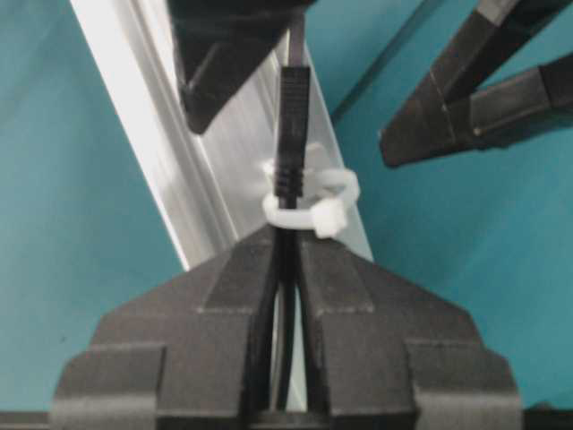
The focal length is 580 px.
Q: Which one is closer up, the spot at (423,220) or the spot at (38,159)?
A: spot at (38,159)
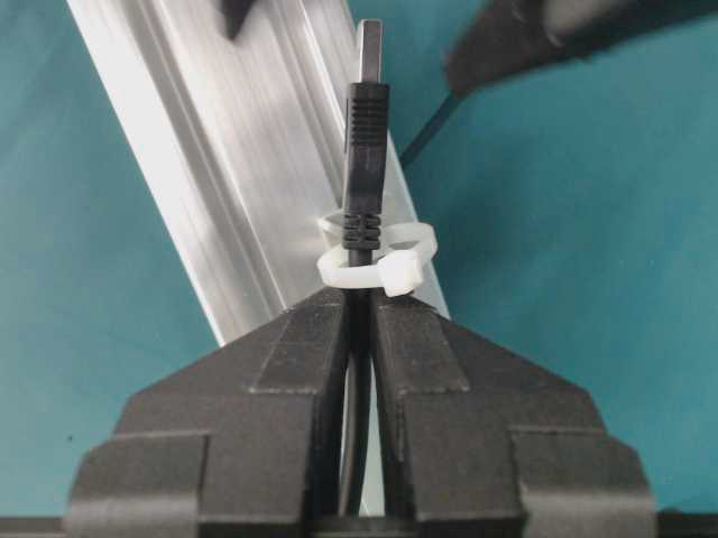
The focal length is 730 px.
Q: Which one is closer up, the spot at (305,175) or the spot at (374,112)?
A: spot at (374,112)
